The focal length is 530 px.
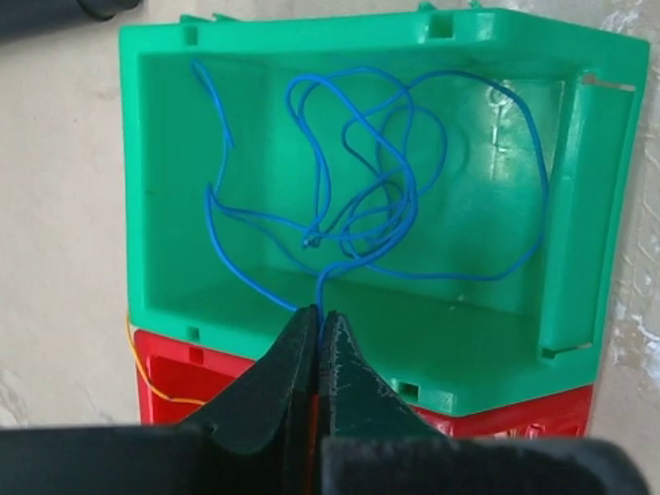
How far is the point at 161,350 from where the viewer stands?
0.726 ft

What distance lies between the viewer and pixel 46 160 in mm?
350

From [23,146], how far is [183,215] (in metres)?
0.201

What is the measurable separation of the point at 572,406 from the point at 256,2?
227 mm

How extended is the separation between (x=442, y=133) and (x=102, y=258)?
236 mm

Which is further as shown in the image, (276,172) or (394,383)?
(276,172)

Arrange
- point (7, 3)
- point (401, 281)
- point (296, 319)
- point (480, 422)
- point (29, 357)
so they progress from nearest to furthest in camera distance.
point (296, 319)
point (480, 422)
point (401, 281)
point (7, 3)
point (29, 357)

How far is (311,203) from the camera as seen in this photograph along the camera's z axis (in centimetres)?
26.1

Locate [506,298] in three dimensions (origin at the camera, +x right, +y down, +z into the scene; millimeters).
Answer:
(77, 22, 227)

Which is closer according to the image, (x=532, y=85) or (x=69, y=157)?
(x=532, y=85)

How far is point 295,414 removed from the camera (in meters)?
0.078

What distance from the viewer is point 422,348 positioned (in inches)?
7.41

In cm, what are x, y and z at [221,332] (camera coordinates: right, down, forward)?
(-4.1, 3.2, 20.3)

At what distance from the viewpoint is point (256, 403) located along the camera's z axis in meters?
0.083

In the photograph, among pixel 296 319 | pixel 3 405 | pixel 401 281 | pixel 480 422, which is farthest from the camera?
pixel 3 405

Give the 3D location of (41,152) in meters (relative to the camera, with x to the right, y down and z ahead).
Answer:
(-0.190, -0.063, 0.350)

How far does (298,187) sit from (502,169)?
9.9cm

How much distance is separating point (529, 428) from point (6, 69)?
0.374 metres

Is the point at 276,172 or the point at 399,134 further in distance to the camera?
the point at 276,172

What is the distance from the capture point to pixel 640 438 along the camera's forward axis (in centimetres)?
21.7

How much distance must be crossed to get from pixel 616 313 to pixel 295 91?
0.173m

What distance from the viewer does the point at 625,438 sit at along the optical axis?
0.721 feet

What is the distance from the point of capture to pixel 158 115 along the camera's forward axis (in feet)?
0.677
